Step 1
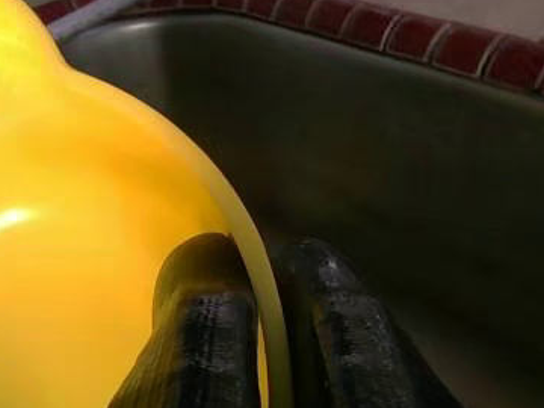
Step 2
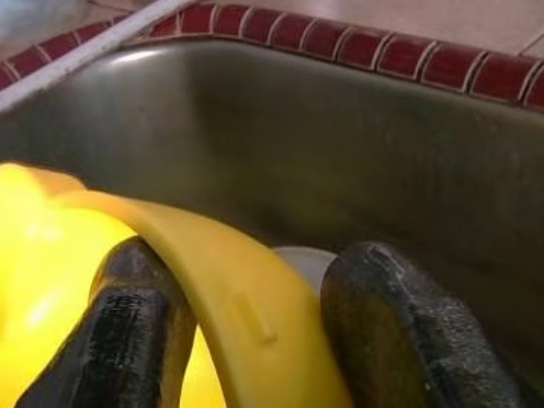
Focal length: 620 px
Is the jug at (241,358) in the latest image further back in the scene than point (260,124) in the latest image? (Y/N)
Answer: N
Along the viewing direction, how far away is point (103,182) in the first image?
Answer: 12.8 centimetres
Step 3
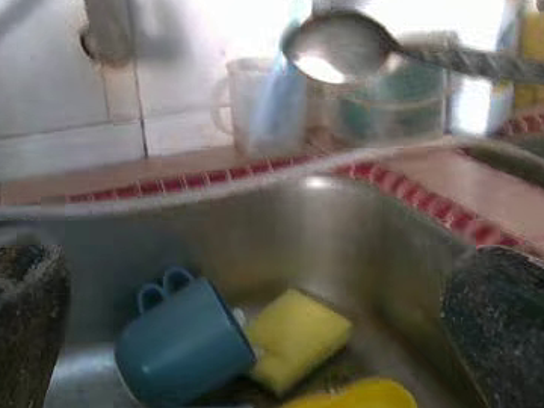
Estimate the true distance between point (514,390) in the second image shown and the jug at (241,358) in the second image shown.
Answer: 3.2 centimetres
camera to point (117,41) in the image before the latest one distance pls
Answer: 30.4 centimetres
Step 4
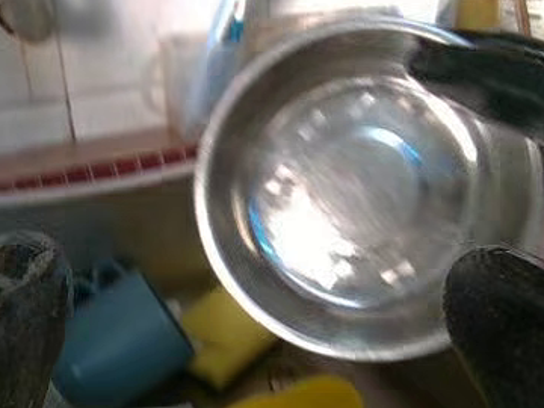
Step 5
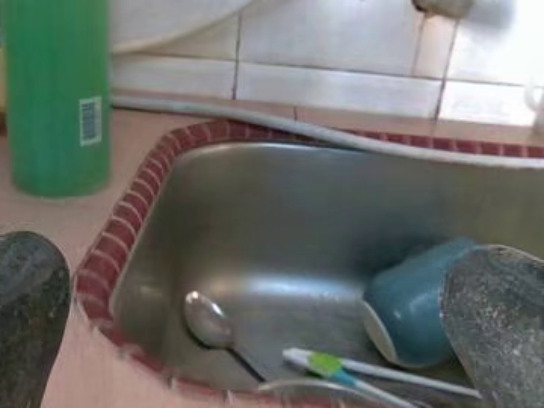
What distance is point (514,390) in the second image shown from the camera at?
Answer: 6.4 centimetres
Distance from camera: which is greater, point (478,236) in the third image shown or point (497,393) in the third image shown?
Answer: point (478,236) in the third image shown
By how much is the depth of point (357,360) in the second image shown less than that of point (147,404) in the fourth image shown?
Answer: 35.7 centimetres
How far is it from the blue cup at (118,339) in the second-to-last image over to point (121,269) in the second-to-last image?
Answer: 7.7 centimetres
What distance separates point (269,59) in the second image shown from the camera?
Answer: 29.1 centimetres
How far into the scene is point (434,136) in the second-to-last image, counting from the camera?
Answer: 28.7 centimetres
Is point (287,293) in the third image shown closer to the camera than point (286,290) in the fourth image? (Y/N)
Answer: N
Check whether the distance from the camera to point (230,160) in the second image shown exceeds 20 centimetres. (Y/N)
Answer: Y
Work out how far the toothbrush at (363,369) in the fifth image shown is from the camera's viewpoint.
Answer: 47.5 centimetres
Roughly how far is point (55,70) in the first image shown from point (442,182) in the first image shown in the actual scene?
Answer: 17.5 centimetres
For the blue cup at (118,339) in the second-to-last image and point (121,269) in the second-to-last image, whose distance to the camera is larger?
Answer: point (121,269) in the second-to-last image
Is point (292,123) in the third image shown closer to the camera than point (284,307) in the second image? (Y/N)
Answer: N
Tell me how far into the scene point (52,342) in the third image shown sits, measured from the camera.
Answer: 9.1 centimetres
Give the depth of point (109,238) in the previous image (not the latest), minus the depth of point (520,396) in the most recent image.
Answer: 38.3 centimetres
